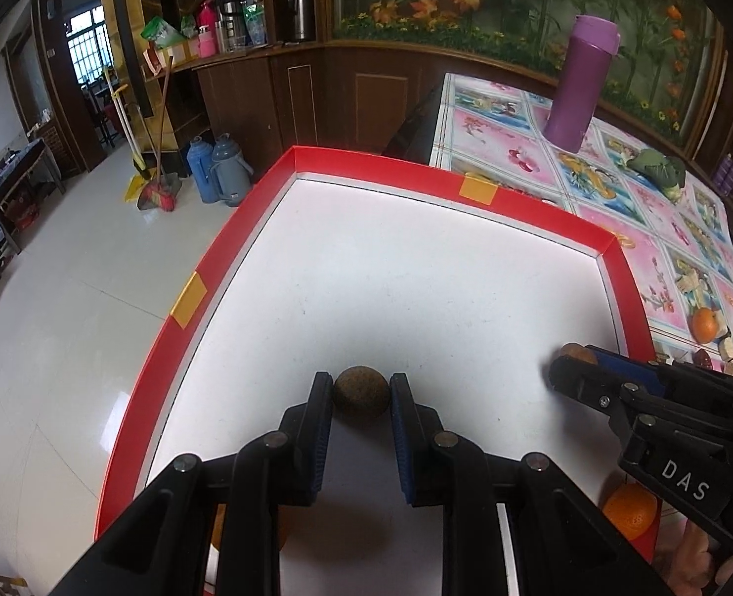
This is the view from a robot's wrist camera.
Determine whether the point at (278, 314) is located at a distance greater than 90mm from the camera. Answer: yep
what depth is the point at (410, 252) at
I need it in mm. Answer: 181mm, roughly.
Is the point at (273, 361) or is the point at (241, 155) the farther one from the camera? Answer: The more distant is the point at (241, 155).
